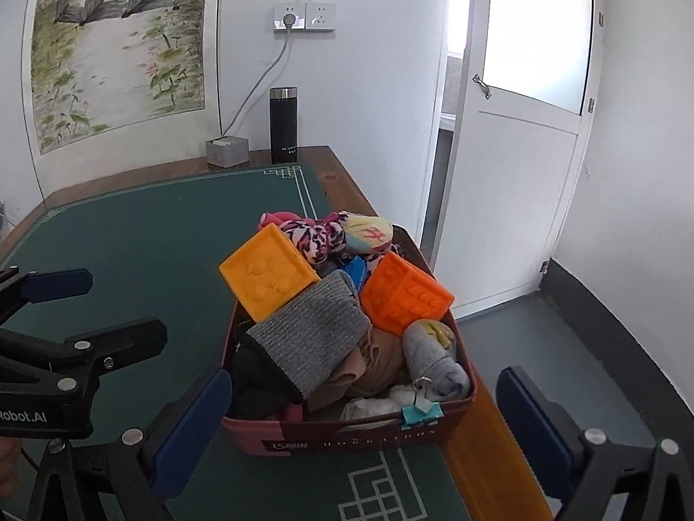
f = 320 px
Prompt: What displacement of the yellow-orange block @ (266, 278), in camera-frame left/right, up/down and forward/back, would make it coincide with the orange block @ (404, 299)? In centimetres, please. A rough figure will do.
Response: right: 10 cm, down: 2 cm and forward: 3 cm

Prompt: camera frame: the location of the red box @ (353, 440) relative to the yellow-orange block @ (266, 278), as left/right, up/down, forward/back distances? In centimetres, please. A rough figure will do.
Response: right: 6 cm, down: 11 cm and back: 3 cm

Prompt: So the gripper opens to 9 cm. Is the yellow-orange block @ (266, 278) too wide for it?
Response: nope

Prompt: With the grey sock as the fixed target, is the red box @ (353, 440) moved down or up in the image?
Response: up

